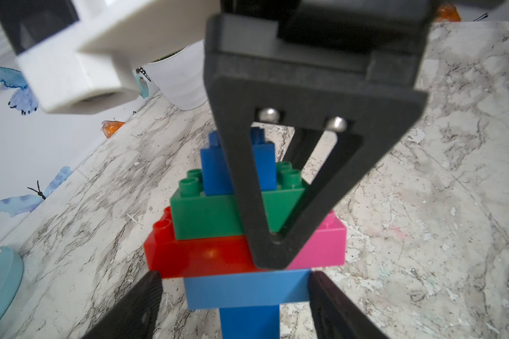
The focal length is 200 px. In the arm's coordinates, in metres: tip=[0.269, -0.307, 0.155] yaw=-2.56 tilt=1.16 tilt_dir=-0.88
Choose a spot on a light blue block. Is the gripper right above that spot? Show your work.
Light blue block: pixel (269, 288)
Where the gripper would land: (232, 278)
Offset right in the picture ≈ 0.018 m
Offset up in the picture ≈ -0.004 m
Picture right, in the arm's axes = (cos(yaw), sin(yaw)) = (cos(-2.56), sin(-2.56)) = (-0.836, -0.549)
Picture up, in the arm's axes = (-sin(yaw), cos(yaw)) = (0.549, -0.836)
Move = offset right × picture right + offset up × picture up = 0.018 × (-0.836, -0.549) + (-0.004) × (0.549, -0.836) = (-0.017, -0.007) m
Target = tip + move = (0.269, -0.307) + (-0.017, -0.007) = (0.252, -0.314) m
Distance to move = √((-0.017)² + (-0.007)²) = 0.018 m
Lined up (within 0.02 m)? 0.018 < 0.02, so yes
